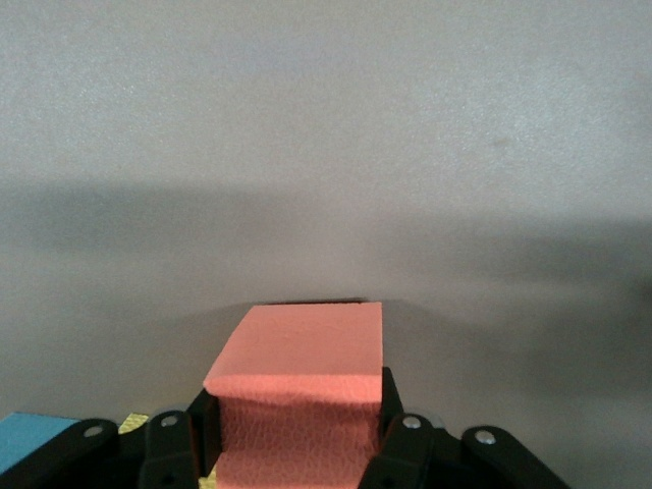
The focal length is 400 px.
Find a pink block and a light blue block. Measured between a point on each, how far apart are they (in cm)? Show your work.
Pink block: at (295, 377), depth ≈ 13.0 cm
Light blue block: at (25, 432), depth ≈ 19.1 cm
Gap in the image plane ≈ 14.5 cm
Depth gap = 19.1 − 13.0 = 6.1 cm
Straight-line distance = √(gap in the image plane² + depth gap²) = √(14.5² + 6.1²) = 15.7 cm
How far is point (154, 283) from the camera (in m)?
0.189
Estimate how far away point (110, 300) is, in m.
0.191
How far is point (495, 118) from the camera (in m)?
0.175
